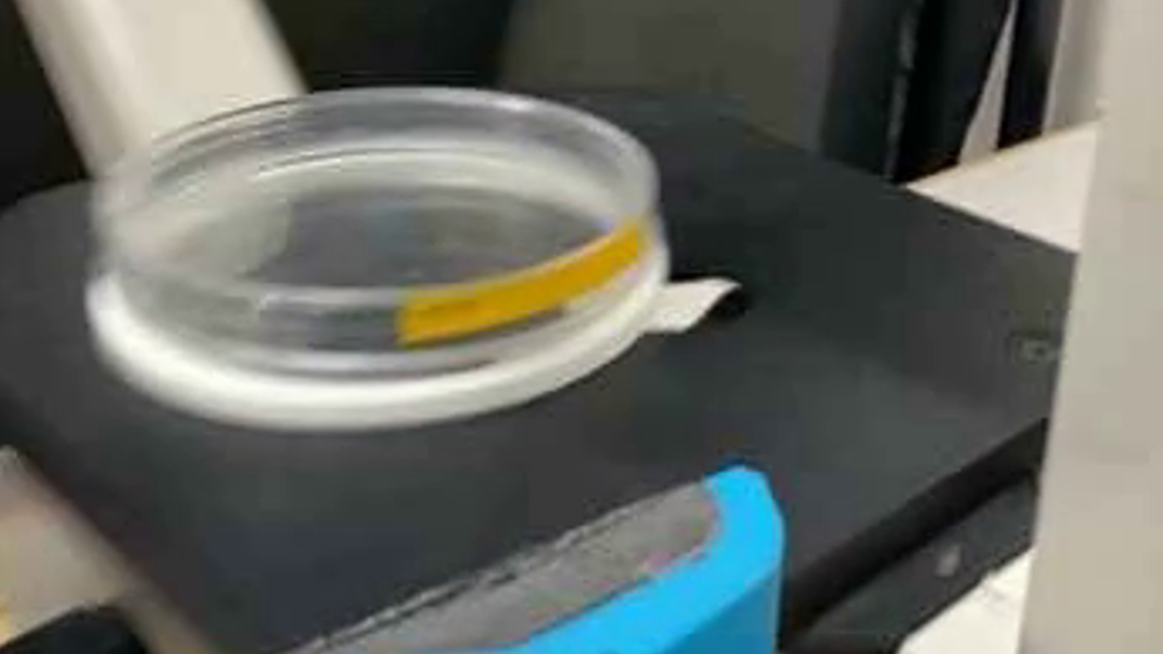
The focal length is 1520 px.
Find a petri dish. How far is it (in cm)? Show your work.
Pixel: (335, 257)
Edge pixels: (99, 257), (665, 257)
Apparent size = 665 - 99 = 566 px
Physical size ~ 9.5 cm
Distance from the camera = focal length * physical size / apparent size = 1520 * 9.5 / 566 = 25.5 cm
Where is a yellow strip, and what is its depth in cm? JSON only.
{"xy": [450, 311], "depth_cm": 23.7}
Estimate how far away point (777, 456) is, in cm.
23.7
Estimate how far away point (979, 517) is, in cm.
24.1
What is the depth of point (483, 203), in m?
0.273
